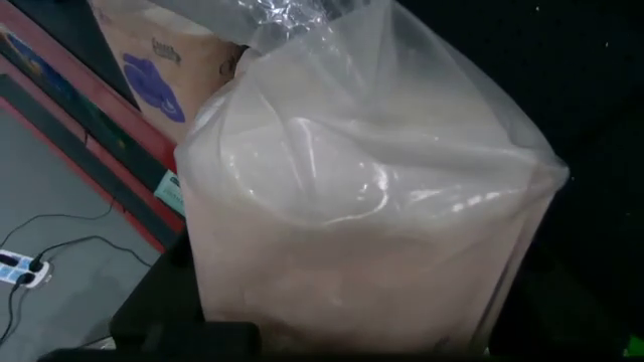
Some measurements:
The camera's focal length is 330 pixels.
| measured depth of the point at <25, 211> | 1207 millimetres |
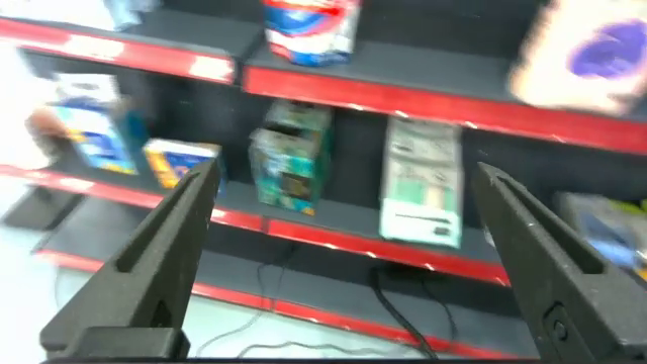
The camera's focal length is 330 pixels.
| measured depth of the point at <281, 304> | 995 millimetres |
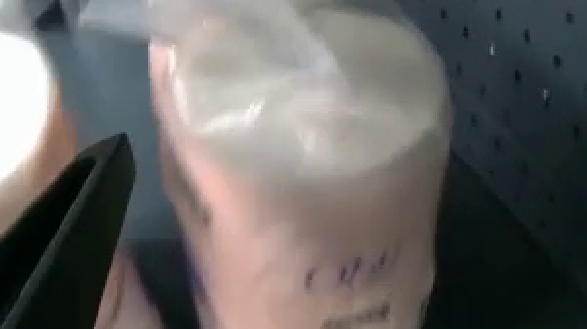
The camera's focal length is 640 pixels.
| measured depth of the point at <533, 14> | 312 millimetres |
